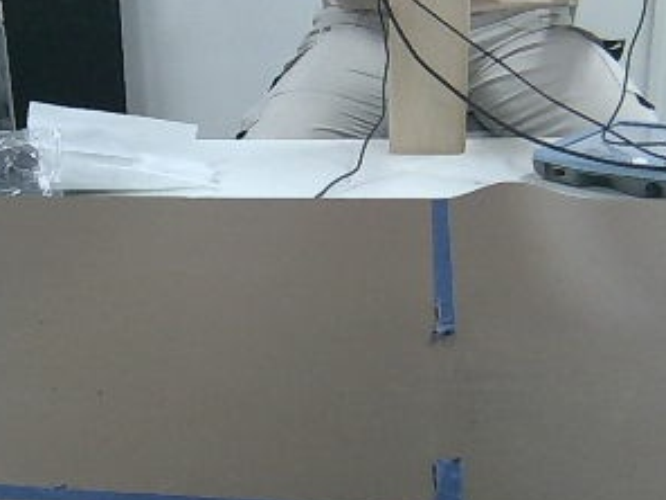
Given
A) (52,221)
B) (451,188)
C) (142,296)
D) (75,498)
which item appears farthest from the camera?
(451,188)

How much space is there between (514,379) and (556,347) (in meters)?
0.041

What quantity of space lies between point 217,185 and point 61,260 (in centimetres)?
59.1

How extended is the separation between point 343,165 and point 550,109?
415 mm

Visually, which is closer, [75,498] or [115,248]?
[75,498]

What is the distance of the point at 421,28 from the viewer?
4.196 ft

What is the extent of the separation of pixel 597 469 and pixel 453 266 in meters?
0.225

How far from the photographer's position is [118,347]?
0.481m

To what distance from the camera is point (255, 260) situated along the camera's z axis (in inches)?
23.71

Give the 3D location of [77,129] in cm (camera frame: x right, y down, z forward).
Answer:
(-28.6, -13.5, 115.8)

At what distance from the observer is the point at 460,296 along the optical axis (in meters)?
0.543

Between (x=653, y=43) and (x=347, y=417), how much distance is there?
2327 millimetres

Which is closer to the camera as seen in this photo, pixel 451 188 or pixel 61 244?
pixel 61 244

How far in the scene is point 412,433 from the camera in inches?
15.82

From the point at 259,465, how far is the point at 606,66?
1.315 meters

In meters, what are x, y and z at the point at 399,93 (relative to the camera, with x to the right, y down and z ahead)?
(0.079, -0.189, 1.299)

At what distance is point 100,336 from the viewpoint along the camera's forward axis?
0.496 meters

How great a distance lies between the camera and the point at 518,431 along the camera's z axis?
40.4 cm

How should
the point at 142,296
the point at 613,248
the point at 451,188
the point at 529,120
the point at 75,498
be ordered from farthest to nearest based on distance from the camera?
1. the point at 529,120
2. the point at 451,188
3. the point at 613,248
4. the point at 142,296
5. the point at 75,498

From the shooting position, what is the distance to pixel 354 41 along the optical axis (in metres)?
1.665

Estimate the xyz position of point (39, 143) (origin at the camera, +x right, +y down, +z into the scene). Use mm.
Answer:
(-302, -111, 1060)

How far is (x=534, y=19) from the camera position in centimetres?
167.1
